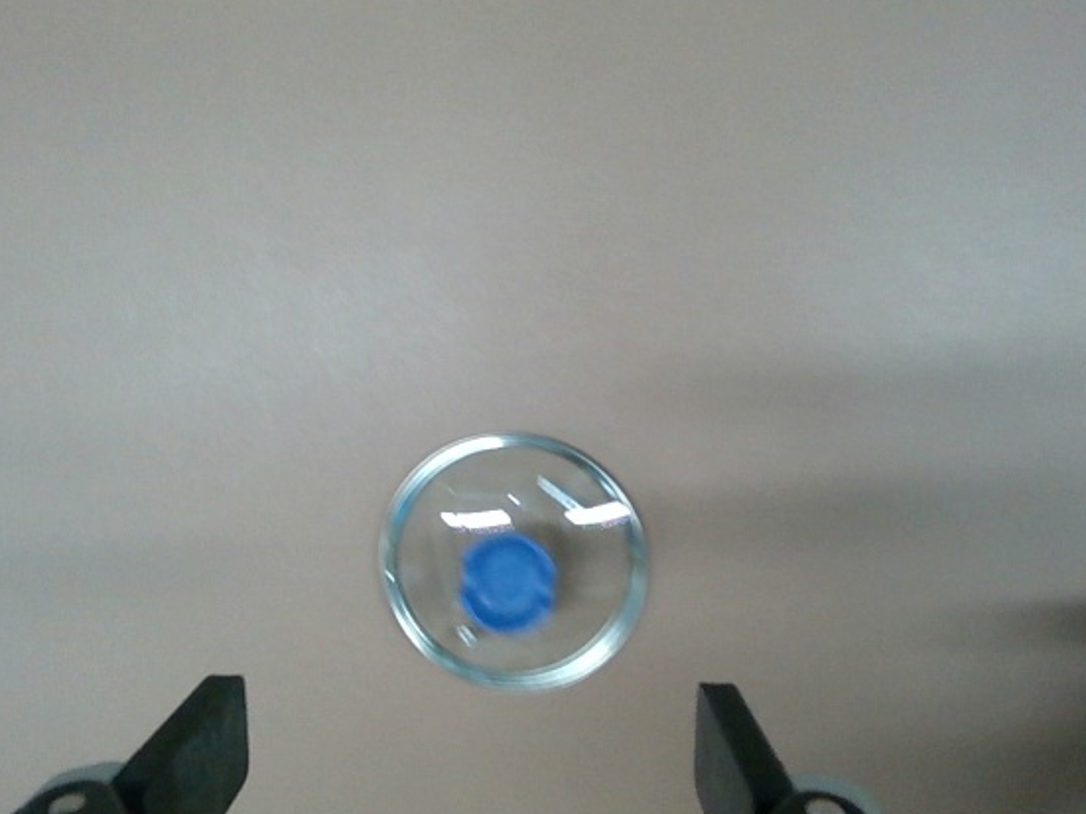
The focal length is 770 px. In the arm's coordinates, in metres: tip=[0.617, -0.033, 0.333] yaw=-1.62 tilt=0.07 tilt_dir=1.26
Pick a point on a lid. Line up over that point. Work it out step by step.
Lid: pixel (511, 584)
Spot straight below the gripper: (541, 496)
Offset right in the image: about -0.016 m
Offset up in the image: about -0.045 m
Image right, in the arm's axes = (cos(yaw), sin(yaw)) = (cos(-1.62), sin(-1.62)) = (-0.049, -0.999)
Image up, in the arm's axes = (-sin(yaw), cos(yaw)) = (0.999, -0.049)
Move = offset right * image right + offset up * image up = -0.016 * (-0.049, -0.999) + (-0.045) * (0.999, -0.049) = (-0.044, 0.018) m
Target = tip + move = (0.617, -0.033) + (-0.044, 0.018) = (0.573, -0.015) m
Distance to move = sqrt((-0.044)^2 + 0.018^2) = 0.048 m
Lined up already (within 0.02 m)? 0.048 >= 0.02, so no
